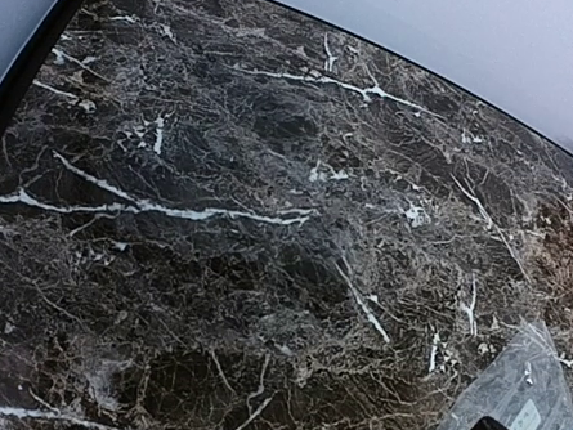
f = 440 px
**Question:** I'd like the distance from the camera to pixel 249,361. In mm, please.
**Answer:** 321 millimetres

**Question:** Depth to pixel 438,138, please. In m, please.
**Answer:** 0.520 metres

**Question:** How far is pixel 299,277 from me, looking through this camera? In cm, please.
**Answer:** 36.7 centimetres

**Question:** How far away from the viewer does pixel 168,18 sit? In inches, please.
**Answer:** 17.1 inches

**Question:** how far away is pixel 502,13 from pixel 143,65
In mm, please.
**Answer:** 459 millimetres

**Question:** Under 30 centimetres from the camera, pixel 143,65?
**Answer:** nope

